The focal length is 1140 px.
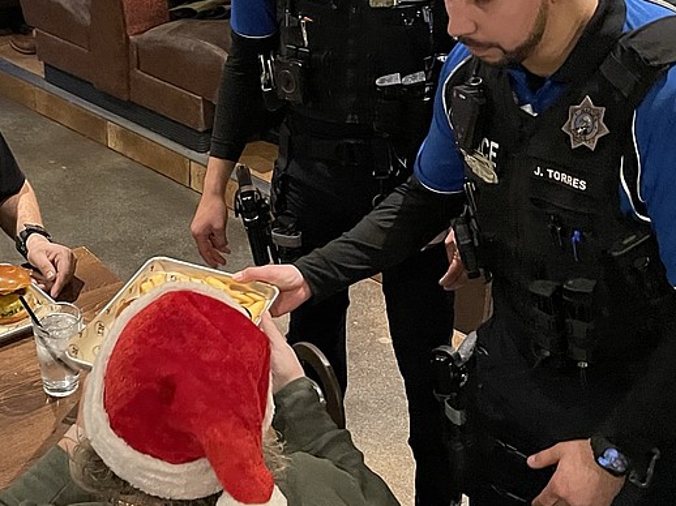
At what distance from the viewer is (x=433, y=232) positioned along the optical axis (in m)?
2.27

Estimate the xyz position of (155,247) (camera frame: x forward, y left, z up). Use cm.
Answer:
(417, 67, 2)

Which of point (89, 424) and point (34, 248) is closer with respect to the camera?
point (89, 424)

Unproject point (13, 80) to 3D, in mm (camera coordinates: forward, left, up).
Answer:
(5295, 1543, 822)

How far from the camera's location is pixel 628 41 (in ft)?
5.79

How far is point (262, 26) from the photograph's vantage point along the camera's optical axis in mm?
2655

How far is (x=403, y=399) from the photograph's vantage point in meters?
3.42

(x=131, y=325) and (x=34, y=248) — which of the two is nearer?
(x=131, y=325)

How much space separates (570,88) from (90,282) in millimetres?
1081

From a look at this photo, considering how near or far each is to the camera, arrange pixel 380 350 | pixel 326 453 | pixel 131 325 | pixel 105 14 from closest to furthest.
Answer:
pixel 131 325
pixel 326 453
pixel 380 350
pixel 105 14

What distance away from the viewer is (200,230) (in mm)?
2634

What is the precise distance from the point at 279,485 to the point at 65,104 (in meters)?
3.91

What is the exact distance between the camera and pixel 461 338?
12.2 feet

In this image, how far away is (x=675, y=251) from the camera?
175 cm

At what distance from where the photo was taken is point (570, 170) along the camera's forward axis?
1810 millimetres

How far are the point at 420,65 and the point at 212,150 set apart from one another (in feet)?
1.82

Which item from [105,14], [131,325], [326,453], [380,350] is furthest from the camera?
[105,14]

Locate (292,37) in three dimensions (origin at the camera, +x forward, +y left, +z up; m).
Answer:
(2.56, 0.10, 0.49)

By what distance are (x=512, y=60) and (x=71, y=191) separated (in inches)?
120

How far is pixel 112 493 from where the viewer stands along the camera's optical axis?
132 centimetres

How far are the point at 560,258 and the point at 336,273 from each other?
0.51m

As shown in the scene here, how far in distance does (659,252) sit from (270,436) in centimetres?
70

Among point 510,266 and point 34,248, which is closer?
point 510,266
